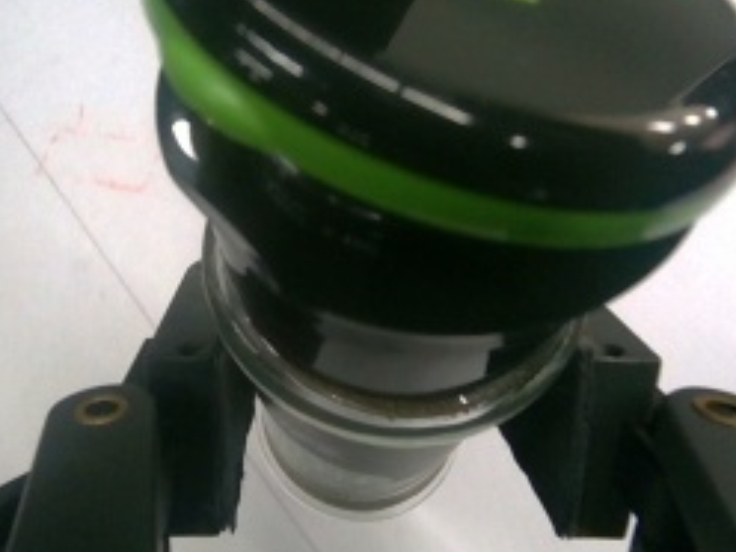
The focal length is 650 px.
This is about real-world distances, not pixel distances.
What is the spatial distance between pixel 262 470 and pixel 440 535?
5.0cm

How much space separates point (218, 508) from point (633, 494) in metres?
0.05

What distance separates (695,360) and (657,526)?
149 millimetres

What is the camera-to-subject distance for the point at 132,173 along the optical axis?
228 millimetres

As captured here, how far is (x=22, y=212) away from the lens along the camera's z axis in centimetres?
21.7

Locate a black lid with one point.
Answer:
(458, 72)

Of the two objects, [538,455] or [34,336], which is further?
[34,336]

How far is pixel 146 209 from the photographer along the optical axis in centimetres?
22.0

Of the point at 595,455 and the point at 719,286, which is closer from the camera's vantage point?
the point at 595,455

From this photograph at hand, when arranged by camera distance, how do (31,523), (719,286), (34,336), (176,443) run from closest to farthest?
(31,523), (176,443), (34,336), (719,286)

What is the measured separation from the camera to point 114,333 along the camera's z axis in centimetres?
19.6

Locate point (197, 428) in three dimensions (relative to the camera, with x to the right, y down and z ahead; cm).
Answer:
(-1.9, 1.7, 7.2)

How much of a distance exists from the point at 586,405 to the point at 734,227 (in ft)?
0.61

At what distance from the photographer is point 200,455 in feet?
0.24

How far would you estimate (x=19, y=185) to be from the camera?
8.76 inches

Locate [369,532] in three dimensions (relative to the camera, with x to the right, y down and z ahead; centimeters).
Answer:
(0.0, 6.8, 17.1)

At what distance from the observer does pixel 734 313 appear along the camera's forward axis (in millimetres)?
213

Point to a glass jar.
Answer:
(369, 411)

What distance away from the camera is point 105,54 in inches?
10.20
